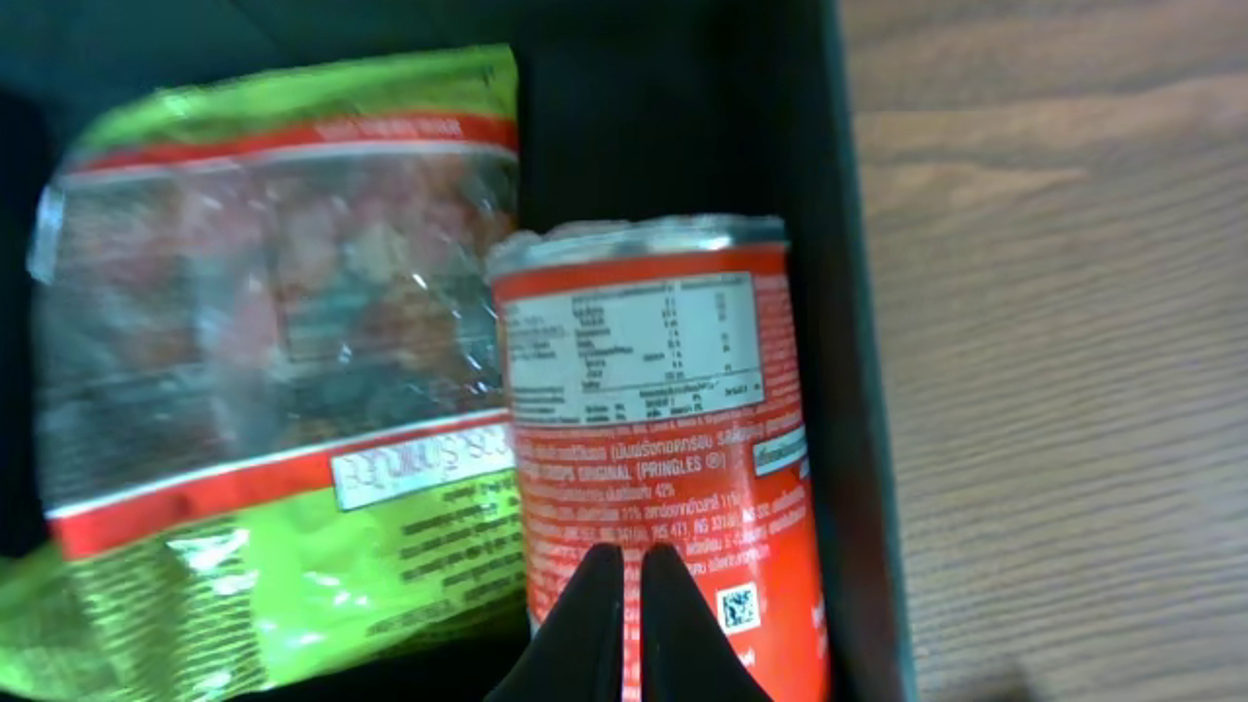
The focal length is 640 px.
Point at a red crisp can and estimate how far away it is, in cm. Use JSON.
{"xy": [654, 449], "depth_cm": 11.4}
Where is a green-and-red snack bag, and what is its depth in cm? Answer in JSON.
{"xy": [273, 371], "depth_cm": 13.6}
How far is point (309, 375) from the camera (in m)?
0.137
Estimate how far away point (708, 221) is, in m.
0.116
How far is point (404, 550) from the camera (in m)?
0.141
